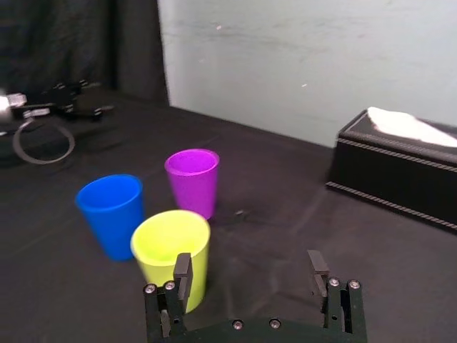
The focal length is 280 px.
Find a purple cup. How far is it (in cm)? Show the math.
Position in the image: (196, 189)
Edges: (169, 181), (216, 185)
Apparent size = √((216 − 169)² + (185 − 181)²) = 47 px
Real size ≈ 5.7 cm
Depth = focal length × real size / apparent size = 280 × 5.7 / 47 = 34.0 cm
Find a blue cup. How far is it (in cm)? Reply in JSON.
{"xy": [105, 194], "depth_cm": 32.0}
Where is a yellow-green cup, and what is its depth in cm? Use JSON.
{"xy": [173, 232], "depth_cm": 27.9}
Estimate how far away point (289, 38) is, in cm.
77.7
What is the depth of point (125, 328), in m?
0.25
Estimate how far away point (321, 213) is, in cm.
38.9
